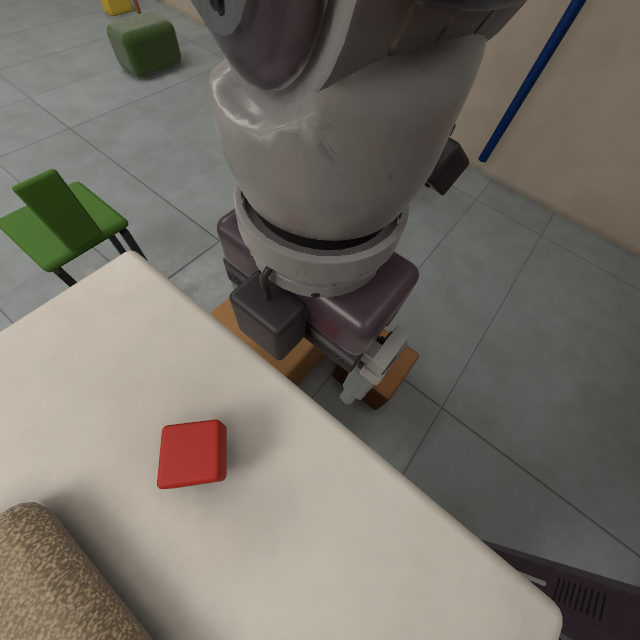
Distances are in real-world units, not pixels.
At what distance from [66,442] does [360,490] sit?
0.336 meters

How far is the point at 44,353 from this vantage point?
1.260ft

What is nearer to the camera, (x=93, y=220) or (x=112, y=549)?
(x=112, y=549)

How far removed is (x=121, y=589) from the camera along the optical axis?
28.8 centimetres

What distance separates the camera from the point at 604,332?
166.6 cm

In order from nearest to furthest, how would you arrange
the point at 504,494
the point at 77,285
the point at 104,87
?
the point at 77,285 → the point at 504,494 → the point at 104,87

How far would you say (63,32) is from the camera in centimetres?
261.1

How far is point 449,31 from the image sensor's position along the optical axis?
60 millimetres

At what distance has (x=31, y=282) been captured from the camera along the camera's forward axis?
1.481m

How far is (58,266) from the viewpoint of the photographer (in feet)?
3.411

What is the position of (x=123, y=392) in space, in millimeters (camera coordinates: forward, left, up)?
(371, 240, -89)

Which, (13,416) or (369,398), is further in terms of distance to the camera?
(369,398)

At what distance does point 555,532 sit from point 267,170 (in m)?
1.699

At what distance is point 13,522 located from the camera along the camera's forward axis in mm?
267

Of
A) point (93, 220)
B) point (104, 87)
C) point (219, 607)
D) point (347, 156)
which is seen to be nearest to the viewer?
point (347, 156)

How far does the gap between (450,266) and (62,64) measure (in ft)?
10.891

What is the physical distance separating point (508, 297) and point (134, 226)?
2.146 meters

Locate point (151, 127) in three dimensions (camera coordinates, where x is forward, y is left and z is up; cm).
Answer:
(212.4, 118.0, 134.8)

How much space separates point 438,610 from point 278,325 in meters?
0.361

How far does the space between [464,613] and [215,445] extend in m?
0.300

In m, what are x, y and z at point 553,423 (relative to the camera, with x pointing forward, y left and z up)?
(1.398, -1.076, -0.477)

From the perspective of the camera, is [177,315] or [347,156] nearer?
[347,156]

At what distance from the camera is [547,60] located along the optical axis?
5.088 ft
